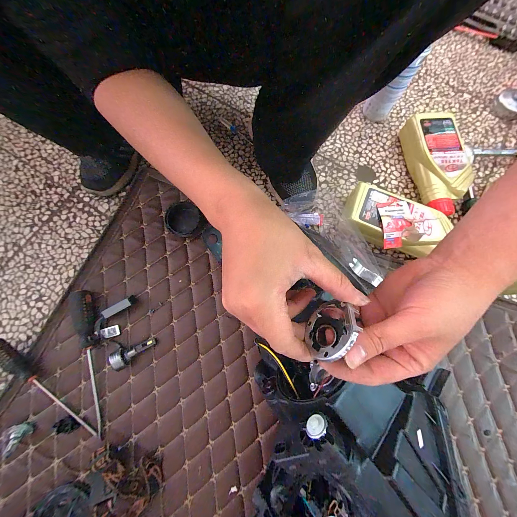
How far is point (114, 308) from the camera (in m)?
0.410
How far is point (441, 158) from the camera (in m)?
0.472
